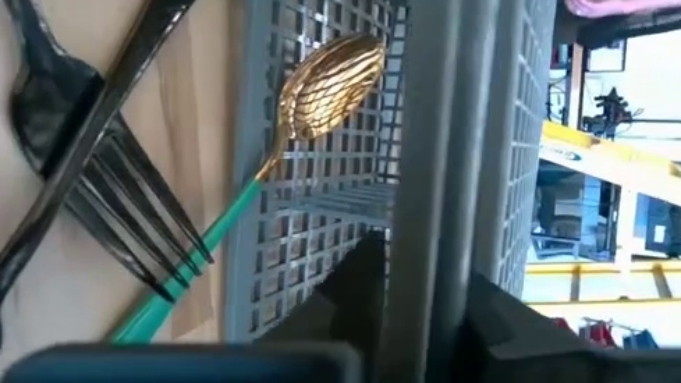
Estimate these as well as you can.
Check which of point <204, 114> and point <429, 94> is farther from the camera. -> Point <204, 114>
Estimate depth: point <336, 95>. (in cm) -> 18.6 cm
Point <204, 155> vs point <343, 323>: is the first one nearer the camera? Return a boolean. -> False
Tell me if point <561, 66> is beyond 160 cm from the camera. Return a boolean. -> True
